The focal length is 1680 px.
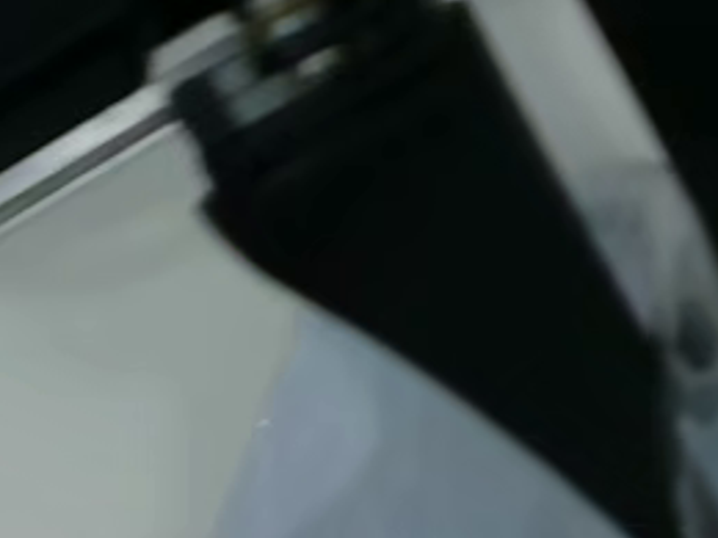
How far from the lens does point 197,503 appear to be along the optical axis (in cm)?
31.7

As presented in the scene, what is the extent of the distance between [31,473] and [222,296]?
0.051 metres

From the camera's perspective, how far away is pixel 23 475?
32.7 cm

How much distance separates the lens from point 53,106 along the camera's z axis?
6.02 inches

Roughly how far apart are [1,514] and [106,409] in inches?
1.13

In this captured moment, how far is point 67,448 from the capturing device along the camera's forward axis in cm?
32.8

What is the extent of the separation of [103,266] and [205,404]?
0.040 metres

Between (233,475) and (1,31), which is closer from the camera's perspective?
(1,31)

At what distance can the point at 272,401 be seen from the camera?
12.73 inches

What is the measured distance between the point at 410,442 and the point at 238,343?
1.60 inches

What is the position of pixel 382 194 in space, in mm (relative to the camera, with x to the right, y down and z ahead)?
(2, -7, 151)

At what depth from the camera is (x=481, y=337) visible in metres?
0.155

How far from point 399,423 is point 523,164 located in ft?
0.559

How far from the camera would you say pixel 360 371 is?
1.061 ft

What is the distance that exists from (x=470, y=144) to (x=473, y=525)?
6.54 inches

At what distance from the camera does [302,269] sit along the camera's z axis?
0.153 m

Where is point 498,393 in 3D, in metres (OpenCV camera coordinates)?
(0.013, 0.012, 0.156)

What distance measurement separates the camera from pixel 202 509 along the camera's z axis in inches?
12.46

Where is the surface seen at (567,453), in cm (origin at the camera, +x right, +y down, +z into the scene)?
(2.0, 1.7, 15.9)
